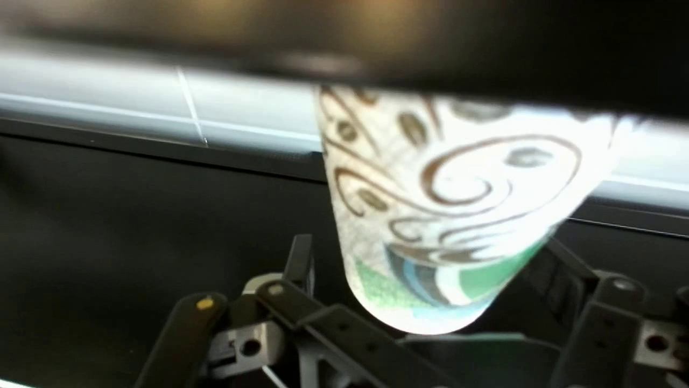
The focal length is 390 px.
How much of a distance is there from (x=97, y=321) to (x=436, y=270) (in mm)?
315

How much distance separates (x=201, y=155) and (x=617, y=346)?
0.431 metres

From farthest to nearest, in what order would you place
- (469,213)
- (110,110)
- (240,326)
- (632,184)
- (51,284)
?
(110,110), (632,184), (51,284), (240,326), (469,213)

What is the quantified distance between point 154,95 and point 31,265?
0.209 metres

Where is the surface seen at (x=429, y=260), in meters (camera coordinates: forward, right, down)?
(0.099, 0.021, 0.016)

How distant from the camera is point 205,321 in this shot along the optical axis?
0.097 metres

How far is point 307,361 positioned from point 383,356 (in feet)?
0.085

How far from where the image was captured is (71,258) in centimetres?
35.3

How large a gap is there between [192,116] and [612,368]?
18.14 inches

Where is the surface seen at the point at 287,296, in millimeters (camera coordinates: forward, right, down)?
(109, -16, 28)

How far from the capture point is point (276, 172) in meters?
0.433

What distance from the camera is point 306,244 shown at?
14.1cm

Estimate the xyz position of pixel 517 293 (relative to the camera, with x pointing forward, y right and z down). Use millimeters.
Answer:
(341, 148, 84)

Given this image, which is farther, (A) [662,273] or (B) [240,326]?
(A) [662,273]

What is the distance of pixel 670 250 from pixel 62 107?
0.675 meters

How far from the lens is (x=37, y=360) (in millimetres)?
291

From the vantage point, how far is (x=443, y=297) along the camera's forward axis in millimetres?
113

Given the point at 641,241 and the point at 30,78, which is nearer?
the point at 641,241

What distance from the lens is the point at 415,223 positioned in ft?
0.295

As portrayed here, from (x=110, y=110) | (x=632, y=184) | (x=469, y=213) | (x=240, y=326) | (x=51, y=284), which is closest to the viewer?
(x=469, y=213)

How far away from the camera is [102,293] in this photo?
329 mm

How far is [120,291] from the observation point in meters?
0.331

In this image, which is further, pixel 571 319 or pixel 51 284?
pixel 51 284
